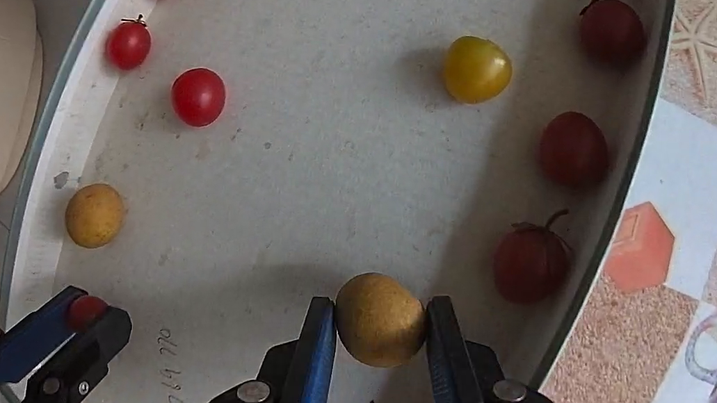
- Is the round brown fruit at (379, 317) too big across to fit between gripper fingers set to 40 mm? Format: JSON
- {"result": false}
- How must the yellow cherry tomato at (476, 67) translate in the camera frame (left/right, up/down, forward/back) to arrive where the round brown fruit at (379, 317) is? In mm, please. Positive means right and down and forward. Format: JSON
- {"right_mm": -29, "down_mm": 71, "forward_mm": -16}
